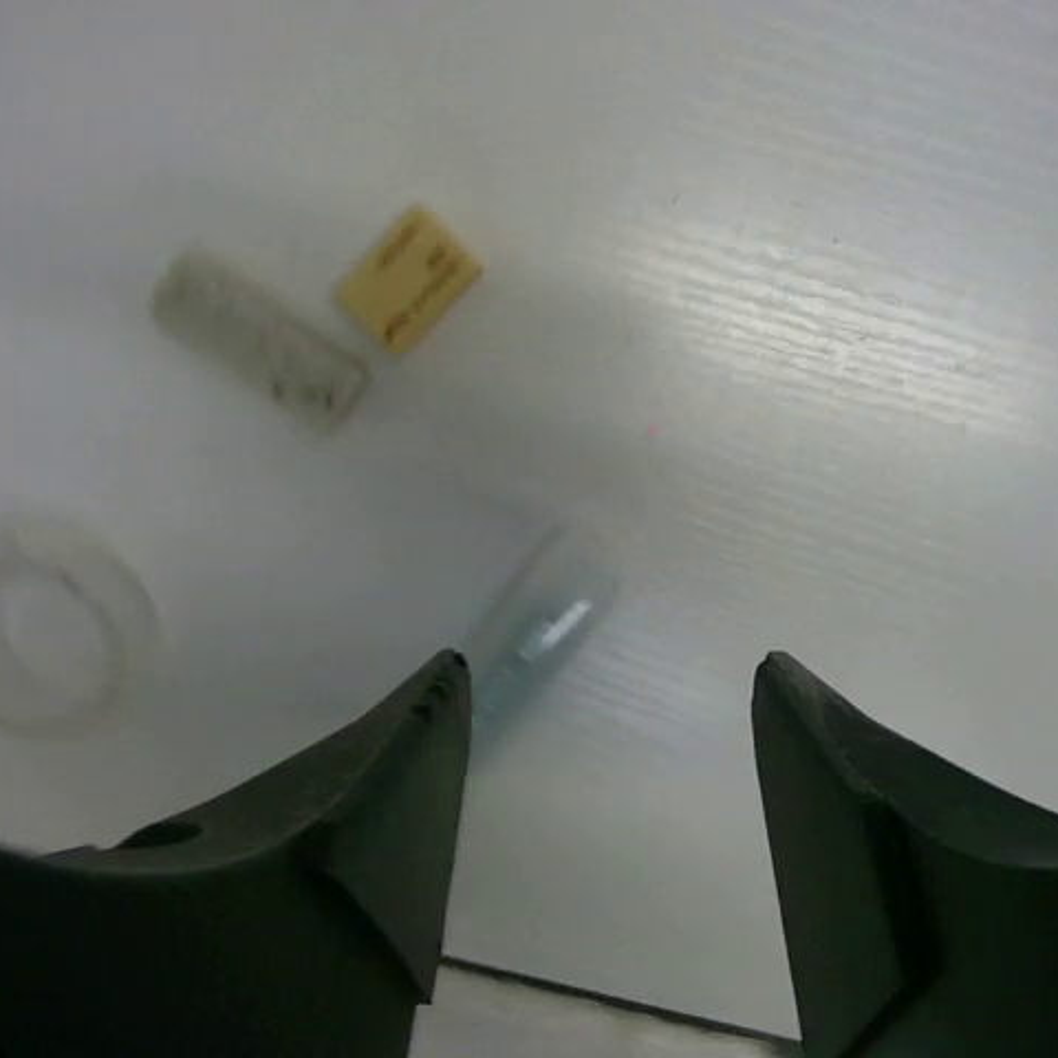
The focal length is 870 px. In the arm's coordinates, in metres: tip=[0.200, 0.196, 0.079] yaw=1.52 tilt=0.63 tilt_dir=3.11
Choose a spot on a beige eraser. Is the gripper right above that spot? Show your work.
Beige eraser: at (419, 270)
Going straight down, the gripper lands at: (617, 550)
Gap right in the picture: about -0.049 m
Gap up in the picture: about 0.075 m
Picture right, in the arm's axes = (cos(yaw), sin(yaw)) = (cos(1.52), sin(1.52)) = (0.051, 0.999)
Picture up, in the arm's axes = (-sin(yaw), cos(yaw)) = (-0.999, 0.051)
Move = gap right * picture right + gap up * picture up = -0.049 * (0.051, 0.999) + 0.075 * (-0.999, 0.051) = (-0.077, -0.045) m
Goal = tip + move = (0.200, 0.196) + (-0.077, -0.045) = (0.123, 0.151) m
Length of the move = sqrt((-0.077)^2 + (-0.045)^2) = 0.089 m
Lined up (within 0.02 m)? 0.089 >= 0.02, so no
